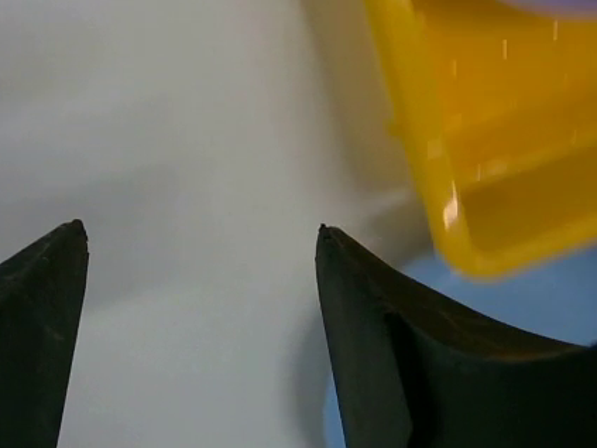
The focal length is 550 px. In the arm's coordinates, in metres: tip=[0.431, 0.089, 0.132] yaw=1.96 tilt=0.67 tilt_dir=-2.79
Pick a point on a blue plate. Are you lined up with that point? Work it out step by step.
Blue plate: pixel (563, 283)
Spot straight below the gripper: (206, 159)
Error right in the image: about 0.186 m
Error up in the image: about -0.070 m
Image right, in the arm's axes = (cos(yaw), sin(yaw)) = (cos(1.96), sin(1.96)) = (-0.379, 0.925)
Image up, in the arm's axes = (-sin(yaw), cos(yaw)) = (-0.925, -0.379)
Move = error right * image right + error up * image up = 0.186 * (-0.379, 0.925) + (-0.070) * (-0.925, -0.379) = (-0.006, 0.199) m
Target = tip + move = (0.431, 0.089) + (-0.006, 0.199) = (0.425, 0.288) m
Length of the move = sqrt((-0.006)^2 + 0.199^2) = 0.199 m
Lined up (within 0.02 m)? 0.199 >= 0.02, so no
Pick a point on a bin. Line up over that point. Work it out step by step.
Bin: pixel (438, 113)
Spot straight below the gripper: (206, 159)
Error right in the image: about 0.088 m
Error up in the image: about 0.027 m
Image right, in the arm's axes = (cos(yaw), sin(yaw)) = (cos(1.96), sin(1.96)) = (-0.379, 0.925)
Image up, in the arm's axes = (-sin(yaw), cos(yaw)) = (-0.925, -0.379)
Move = error right * image right + error up * image up = 0.088 * (-0.379, 0.925) + 0.027 * (-0.925, -0.379) = (-0.058, 0.071) m
Target = tip + move = (0.431, 0.089) + (-0.058, 0.071) = (0.373, 0.160) m
Length of the move = sqrt((-0.058)^2 + 0.071^2) = 0.092 m
Already lined up (within 0.02 m)? 0.092 >= 0.02, so no
